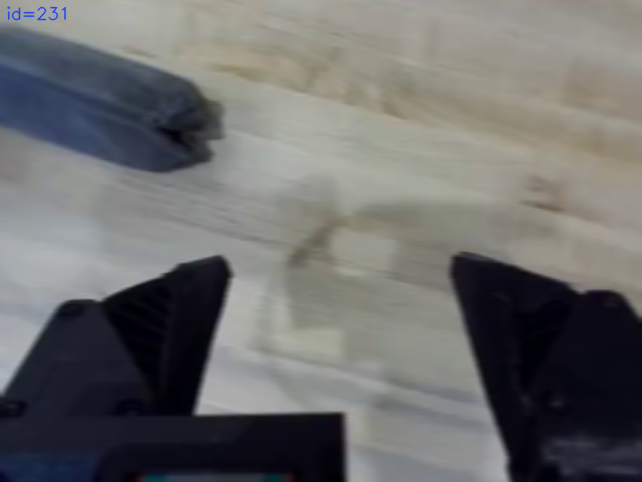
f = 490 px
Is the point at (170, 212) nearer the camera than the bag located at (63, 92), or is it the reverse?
bag located at (63, 92)
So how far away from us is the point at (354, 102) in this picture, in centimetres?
42.2
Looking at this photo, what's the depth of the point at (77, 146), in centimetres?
40.5
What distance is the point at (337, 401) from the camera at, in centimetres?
42.7
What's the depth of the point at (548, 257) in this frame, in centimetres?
42.1
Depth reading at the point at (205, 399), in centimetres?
43.0
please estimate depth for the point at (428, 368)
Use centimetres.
42.5
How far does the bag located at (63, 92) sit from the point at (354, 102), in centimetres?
22.1
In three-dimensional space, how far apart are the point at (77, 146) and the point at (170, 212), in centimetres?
8.9
